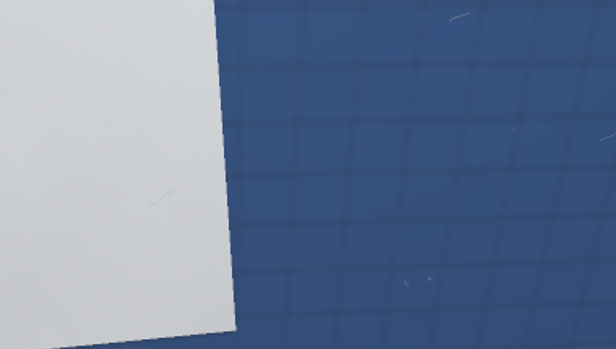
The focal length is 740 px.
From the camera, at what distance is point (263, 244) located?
12.26 inches

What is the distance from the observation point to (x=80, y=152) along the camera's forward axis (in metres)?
0.278

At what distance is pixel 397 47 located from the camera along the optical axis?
0.287 metres

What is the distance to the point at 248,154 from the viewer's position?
29.4cm

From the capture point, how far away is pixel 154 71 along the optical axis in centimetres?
27.1

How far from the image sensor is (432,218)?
1.054 ft

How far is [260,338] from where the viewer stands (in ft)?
1.085

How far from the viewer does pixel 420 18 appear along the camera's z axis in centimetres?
28.4
